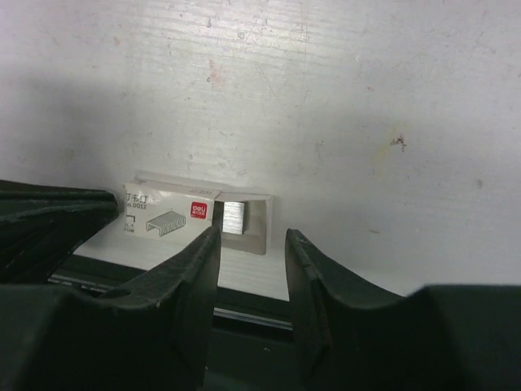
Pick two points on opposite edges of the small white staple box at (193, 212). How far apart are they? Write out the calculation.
Physical size ≈ 8.0 cm
Endpoints: (125, 202), (270, 225)
Size in the image = √((270 − 125)² + (225 − 202)²) = 147 px
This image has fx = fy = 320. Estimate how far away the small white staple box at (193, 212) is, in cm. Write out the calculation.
Distance = focal length × physical size ÷ size in the image = 320 × 8.0 ÷ 147 = 17.4 cm
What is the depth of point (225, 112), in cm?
16.9
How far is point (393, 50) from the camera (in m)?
0.150
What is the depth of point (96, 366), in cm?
4.2
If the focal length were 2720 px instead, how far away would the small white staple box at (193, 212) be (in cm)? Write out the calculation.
Distance = focal length × physical size ÷ size in the image = 2720 × 8.0 ÷ 147 = 148.0 cm
